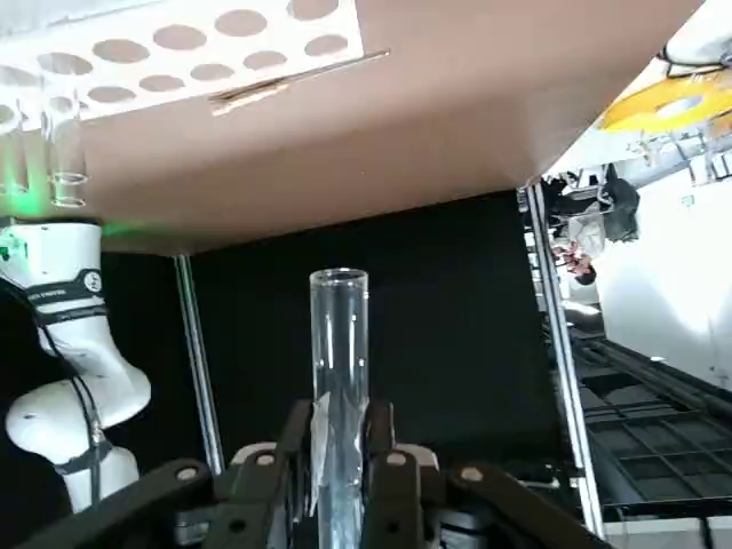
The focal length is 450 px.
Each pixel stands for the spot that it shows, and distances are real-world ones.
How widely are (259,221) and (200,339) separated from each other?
0.558 m

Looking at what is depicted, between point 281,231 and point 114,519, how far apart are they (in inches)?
52.08

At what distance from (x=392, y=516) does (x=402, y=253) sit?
1.325 metres

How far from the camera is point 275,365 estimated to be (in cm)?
145.3

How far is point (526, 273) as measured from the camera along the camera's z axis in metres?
1.327

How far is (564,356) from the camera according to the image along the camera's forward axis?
125.7 centimetres

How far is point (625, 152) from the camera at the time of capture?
44.02 inches

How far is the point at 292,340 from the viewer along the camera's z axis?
4.741 feet

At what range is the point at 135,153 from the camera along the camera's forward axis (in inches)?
22.09

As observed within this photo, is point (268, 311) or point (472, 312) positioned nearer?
point (472, 312)

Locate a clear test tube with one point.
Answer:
(339, 379)

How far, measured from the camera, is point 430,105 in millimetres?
579

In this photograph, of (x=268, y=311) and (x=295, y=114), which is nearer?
(x=295, y=114)

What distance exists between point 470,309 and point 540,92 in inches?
32.99

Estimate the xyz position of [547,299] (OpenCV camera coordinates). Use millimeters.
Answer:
(515, 53, 1272)

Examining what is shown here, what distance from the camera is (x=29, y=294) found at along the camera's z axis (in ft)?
2.589

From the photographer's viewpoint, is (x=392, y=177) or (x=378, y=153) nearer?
(x=378, y=153)

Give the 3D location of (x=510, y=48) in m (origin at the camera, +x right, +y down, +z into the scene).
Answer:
(0.150, -0.244, 0.462)
